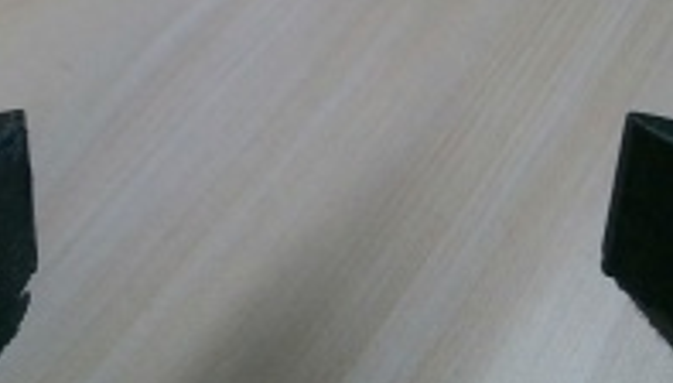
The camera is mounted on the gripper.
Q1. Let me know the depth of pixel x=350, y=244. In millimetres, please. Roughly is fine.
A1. Pixel x=350, y=244 sits about 167 millimeters away.

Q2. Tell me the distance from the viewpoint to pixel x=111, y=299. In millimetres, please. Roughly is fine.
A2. Close to 150 millimeters.

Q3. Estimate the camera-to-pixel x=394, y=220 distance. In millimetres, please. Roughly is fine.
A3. Maybe 172 millimeters.

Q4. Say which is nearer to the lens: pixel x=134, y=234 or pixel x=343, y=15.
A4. Pixel x=134, y=234, it seems.

